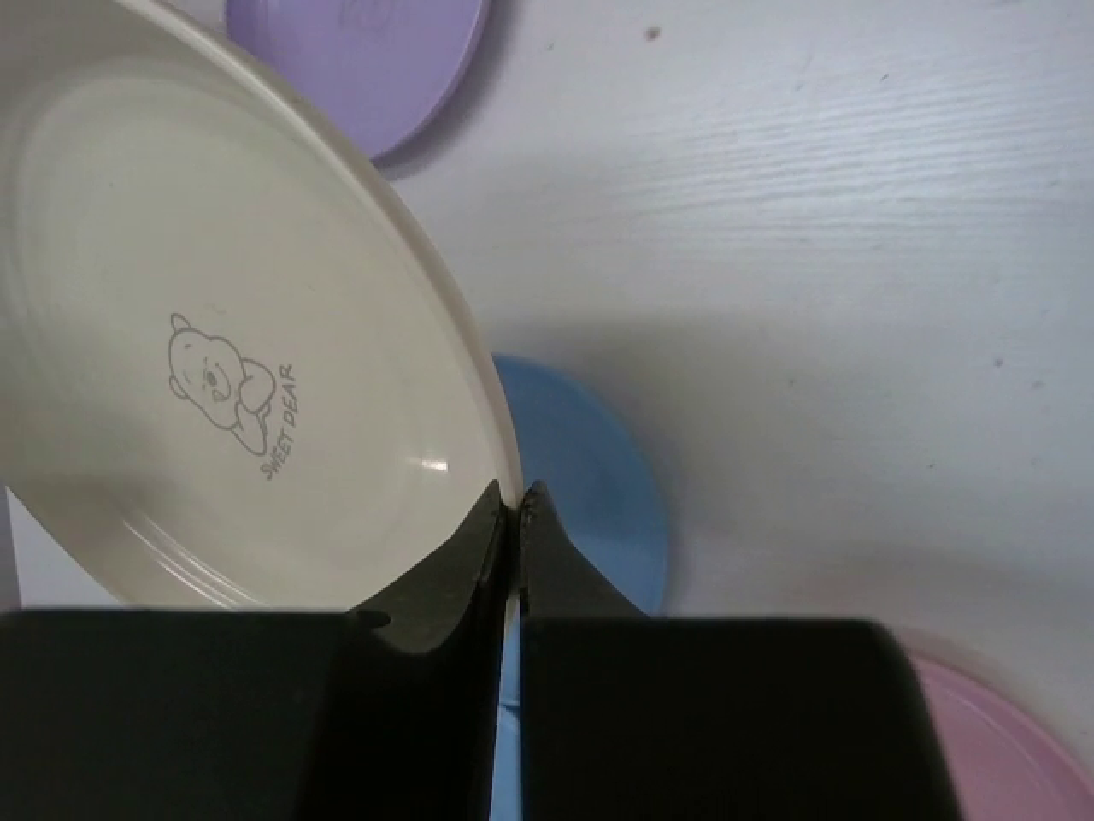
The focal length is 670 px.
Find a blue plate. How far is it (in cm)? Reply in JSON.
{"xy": [575, 445], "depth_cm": 36.3}
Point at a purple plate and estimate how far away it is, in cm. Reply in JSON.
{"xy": [378, 64], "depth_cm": 39.1}
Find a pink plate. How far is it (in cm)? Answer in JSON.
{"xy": [1012, 770], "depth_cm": 28.6}
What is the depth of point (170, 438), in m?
0.203
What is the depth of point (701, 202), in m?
0.317
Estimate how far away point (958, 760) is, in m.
0.295
